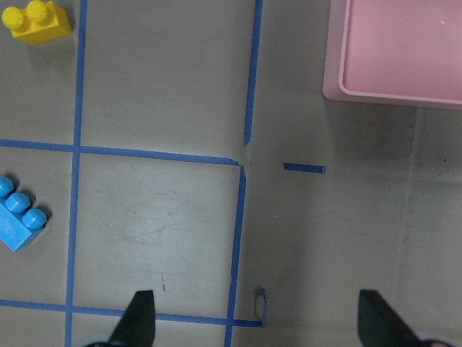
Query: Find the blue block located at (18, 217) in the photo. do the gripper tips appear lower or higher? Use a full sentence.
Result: In the photo, the gripper tips appear lower than the blue block located at (18, 217).
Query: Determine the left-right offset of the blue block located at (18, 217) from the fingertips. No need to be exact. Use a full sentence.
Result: Seen from the wrist camera, the blue block located at (18, 217) is offset from the fingertips by 311 millimeters to the left.
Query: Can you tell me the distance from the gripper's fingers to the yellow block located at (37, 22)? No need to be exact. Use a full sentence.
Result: The distance from the fingertips to the yellow block located at (37, 22) is 437 millimeters.
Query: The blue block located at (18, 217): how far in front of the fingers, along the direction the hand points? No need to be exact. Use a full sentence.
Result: Only counting the approach direction, the blue block located at (18, 217) is forward of the fingertip plane by 296 millimeters.
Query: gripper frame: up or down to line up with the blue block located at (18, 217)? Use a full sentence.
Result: For pointing at the blue block located at (18, 217), the required vertical shift in the gripper's frame is down.
